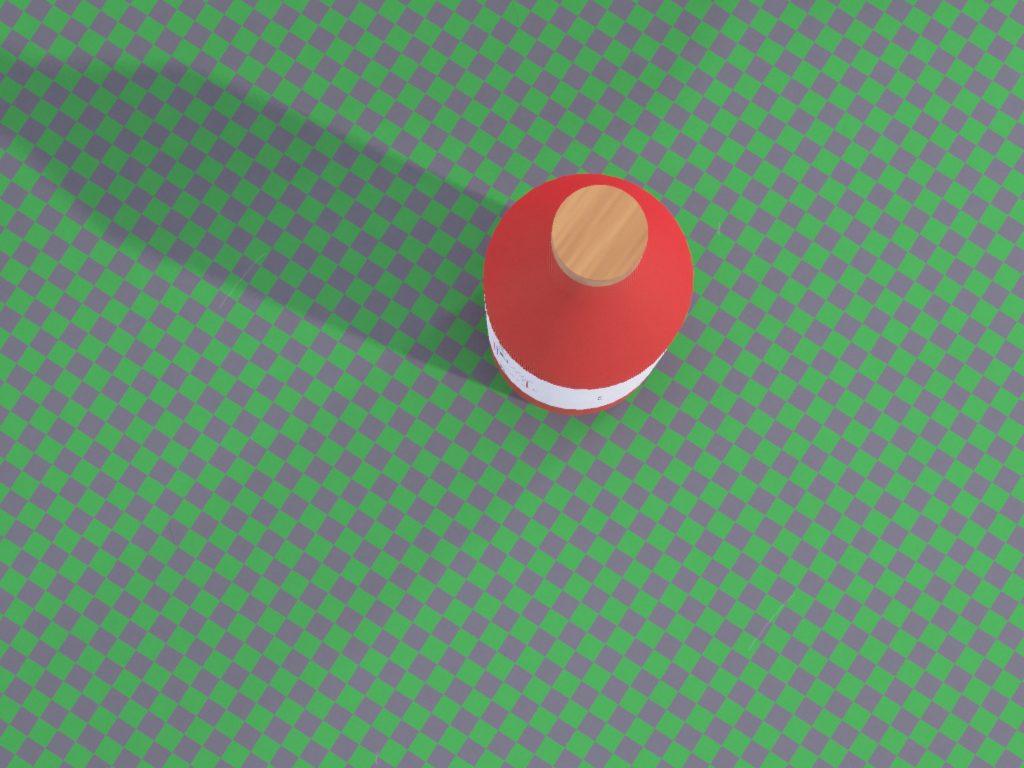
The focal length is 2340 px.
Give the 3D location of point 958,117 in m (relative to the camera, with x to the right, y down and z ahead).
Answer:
(0.198, -0.118, 1.036)

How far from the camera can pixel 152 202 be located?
1.03m

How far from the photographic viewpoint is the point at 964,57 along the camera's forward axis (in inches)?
40.85

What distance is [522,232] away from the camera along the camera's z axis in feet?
2.69

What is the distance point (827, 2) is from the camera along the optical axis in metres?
1.04

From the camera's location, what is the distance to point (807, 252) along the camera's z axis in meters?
1.03

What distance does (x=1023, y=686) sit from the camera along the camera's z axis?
3.335 ft

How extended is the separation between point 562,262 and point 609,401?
24.8cm

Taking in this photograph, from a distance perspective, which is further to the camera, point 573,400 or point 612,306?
point 573,400

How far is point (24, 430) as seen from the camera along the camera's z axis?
3.363 ft

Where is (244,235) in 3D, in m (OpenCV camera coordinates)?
(-0.118, -0.066, 1.032)

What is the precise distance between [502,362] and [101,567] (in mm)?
209

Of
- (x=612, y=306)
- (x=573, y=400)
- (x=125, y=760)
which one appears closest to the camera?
(x=612, y=306)

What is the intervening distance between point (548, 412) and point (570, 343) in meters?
0.21

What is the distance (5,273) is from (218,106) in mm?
119

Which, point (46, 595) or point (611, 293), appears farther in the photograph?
point (46, 595)

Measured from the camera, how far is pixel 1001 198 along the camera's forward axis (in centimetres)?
103.3
